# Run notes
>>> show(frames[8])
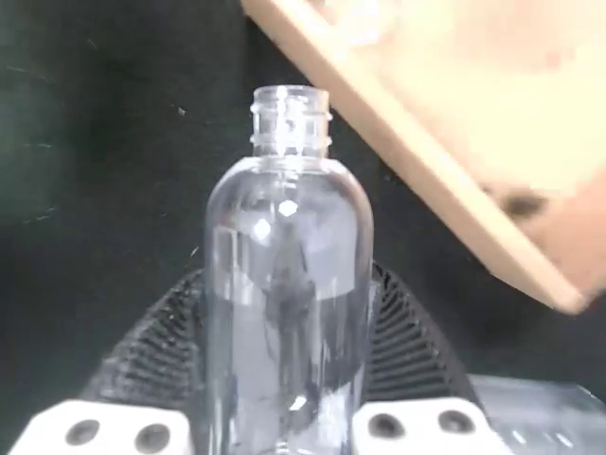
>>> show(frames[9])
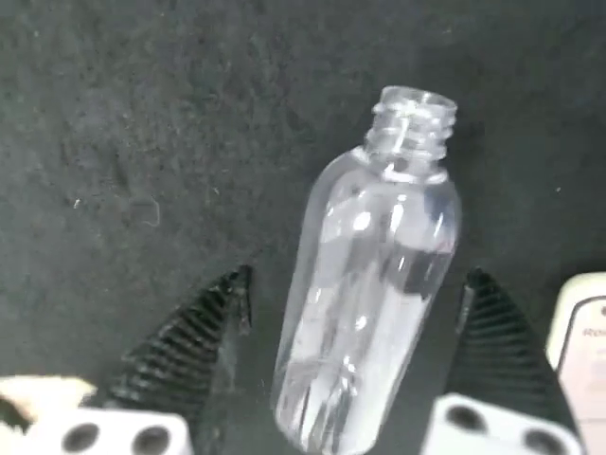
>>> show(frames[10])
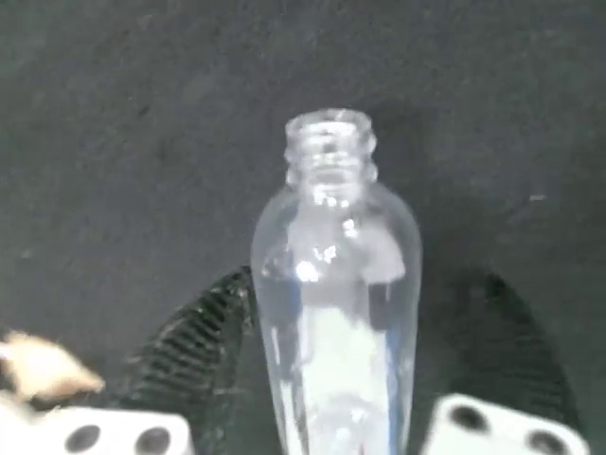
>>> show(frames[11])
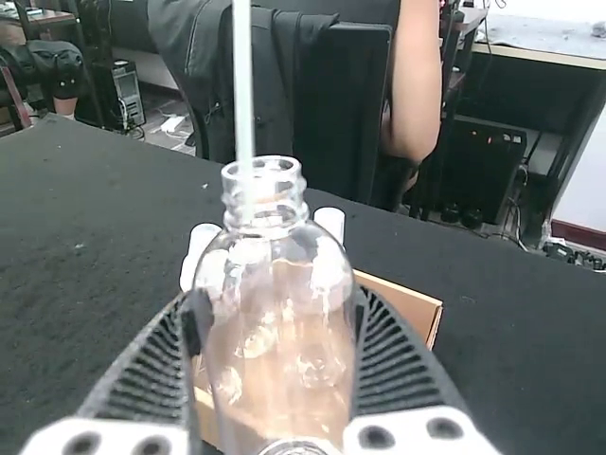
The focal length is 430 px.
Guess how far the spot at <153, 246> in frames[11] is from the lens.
42.5 cm.
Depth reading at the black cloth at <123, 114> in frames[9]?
13.0 cm.
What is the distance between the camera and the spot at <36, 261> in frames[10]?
14.3 cm.
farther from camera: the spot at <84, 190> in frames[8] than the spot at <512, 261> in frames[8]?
Yes.
